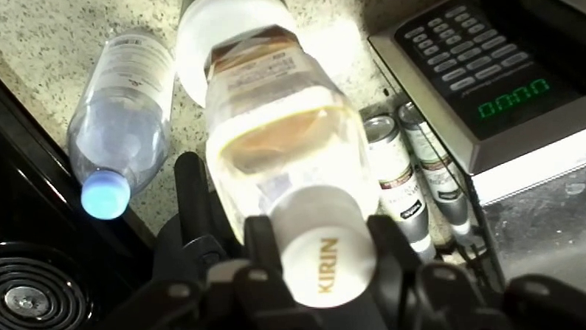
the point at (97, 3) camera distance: 529mm
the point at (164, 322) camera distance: 104mm
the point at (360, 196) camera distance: 185mm
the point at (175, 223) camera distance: 636mm
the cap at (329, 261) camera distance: 159mm
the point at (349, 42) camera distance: 592mm
